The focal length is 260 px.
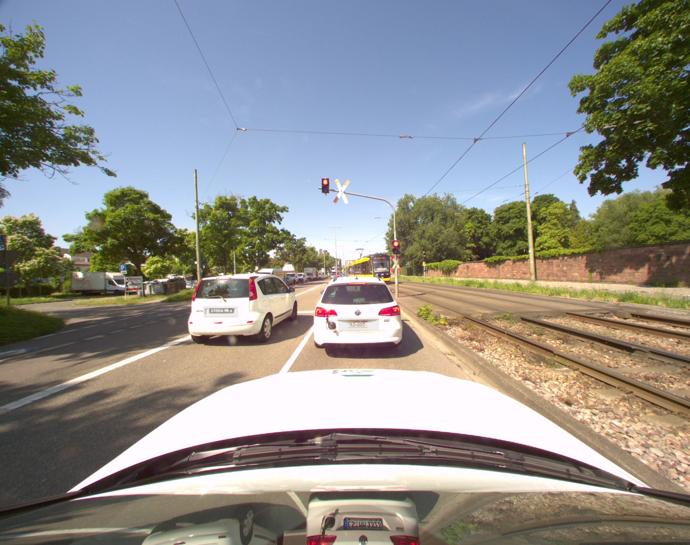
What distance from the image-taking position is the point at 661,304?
7.49 meters

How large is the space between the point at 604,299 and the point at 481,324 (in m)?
5.87

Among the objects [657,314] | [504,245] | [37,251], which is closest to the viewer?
[657,314]

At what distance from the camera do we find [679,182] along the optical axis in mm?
10319

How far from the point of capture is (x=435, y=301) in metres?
11.1

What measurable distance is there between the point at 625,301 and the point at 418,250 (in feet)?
144

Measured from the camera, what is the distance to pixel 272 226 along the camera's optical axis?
1549 inches

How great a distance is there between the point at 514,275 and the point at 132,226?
3310 cm

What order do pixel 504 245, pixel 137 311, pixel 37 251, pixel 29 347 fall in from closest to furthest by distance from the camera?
pixel 29 347 < pixel 137 311 < pixel 37 251 < pixel 504 245

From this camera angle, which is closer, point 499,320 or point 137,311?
point 499,320

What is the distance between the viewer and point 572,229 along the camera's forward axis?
73.2 meters

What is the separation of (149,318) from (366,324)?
10.2 metres

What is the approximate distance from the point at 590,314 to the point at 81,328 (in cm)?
1654

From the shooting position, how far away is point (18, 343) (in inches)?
288

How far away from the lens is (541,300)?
10.1 meters

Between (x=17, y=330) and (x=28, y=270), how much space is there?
30118 mm

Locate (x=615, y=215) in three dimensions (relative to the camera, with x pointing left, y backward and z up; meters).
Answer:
(-61.24, -59.51, 12.58)

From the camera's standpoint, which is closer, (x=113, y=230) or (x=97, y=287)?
(x=113, y=230)

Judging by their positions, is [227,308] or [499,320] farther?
[499,320]

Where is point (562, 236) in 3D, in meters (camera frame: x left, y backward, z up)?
(-53.76, -65.26, 8.68)

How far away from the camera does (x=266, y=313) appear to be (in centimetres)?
577

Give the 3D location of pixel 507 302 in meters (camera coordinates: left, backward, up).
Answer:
(-6.08, -9.97, -1.20)

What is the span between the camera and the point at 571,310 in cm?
799
